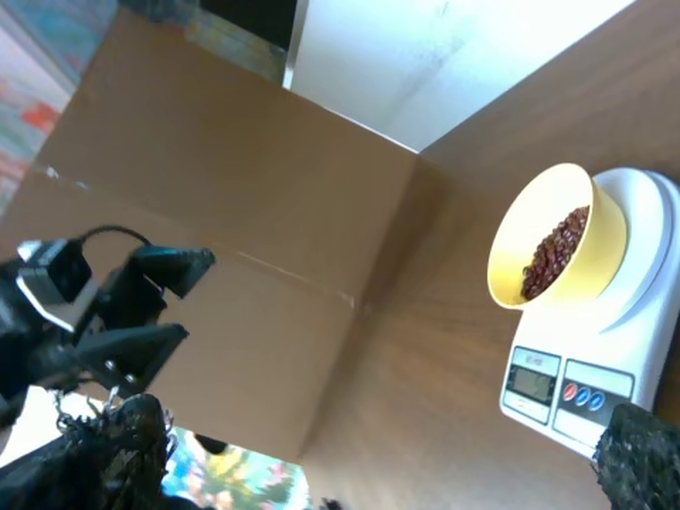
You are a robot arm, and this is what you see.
Q: Which is closest to the gripper fingers — the small pale yellow bowl near (561, 190) or the white digital scale near (590, 347)?
A: The white digital scale is nearest.
